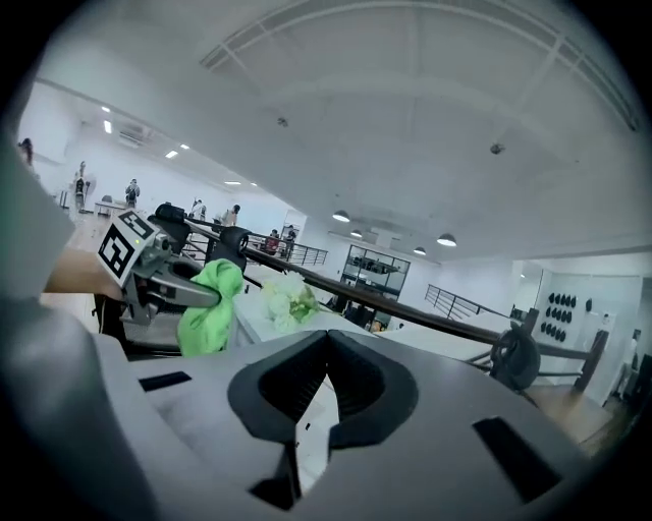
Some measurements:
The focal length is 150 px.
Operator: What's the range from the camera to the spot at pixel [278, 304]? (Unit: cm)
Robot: 30.2 centimeters
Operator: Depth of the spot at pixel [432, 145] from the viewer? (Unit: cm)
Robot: 217.3 centimeters
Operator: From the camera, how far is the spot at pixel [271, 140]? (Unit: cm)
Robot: 242.9 centimeters
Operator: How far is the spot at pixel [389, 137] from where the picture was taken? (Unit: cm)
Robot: 234.5 centimeters
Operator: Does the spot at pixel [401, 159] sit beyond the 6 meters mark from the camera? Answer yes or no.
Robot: no
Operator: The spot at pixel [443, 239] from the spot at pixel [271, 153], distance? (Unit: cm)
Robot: 450.2 centimeters
